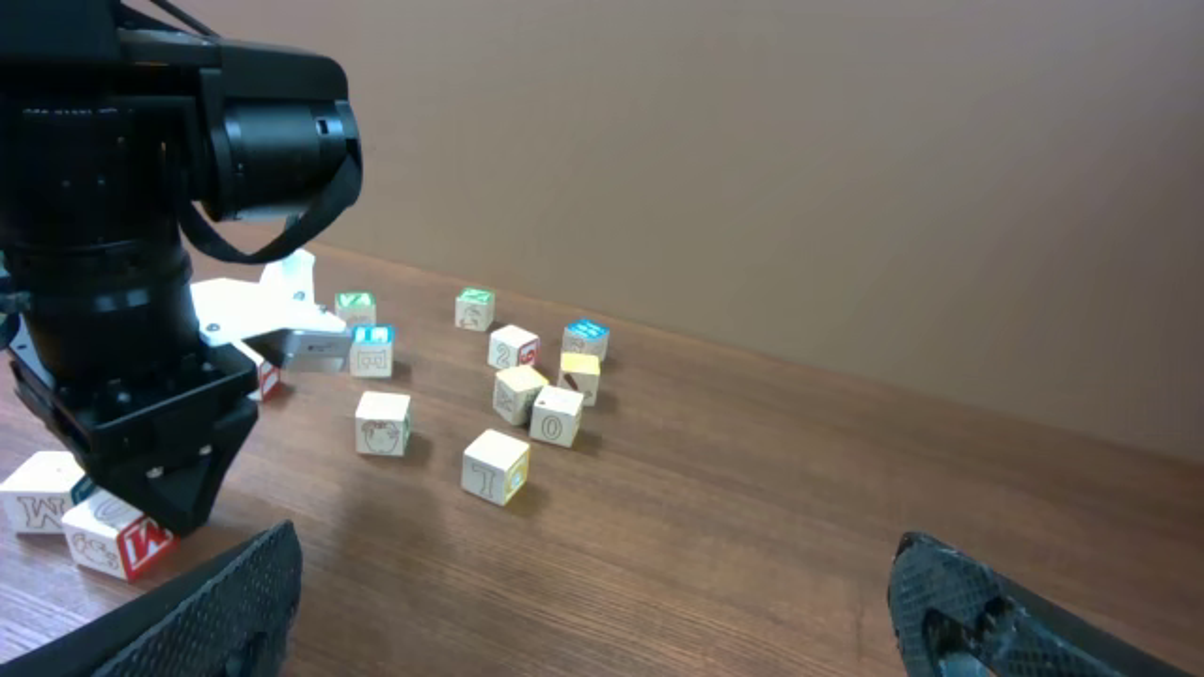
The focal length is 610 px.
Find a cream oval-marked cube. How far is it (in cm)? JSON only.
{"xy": [557, 403], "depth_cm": 42.3}
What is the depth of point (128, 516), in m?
0.282
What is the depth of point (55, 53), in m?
0.183
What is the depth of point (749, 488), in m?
0.416
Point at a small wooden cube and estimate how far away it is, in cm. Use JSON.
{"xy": [495, 454], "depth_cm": 36.3}
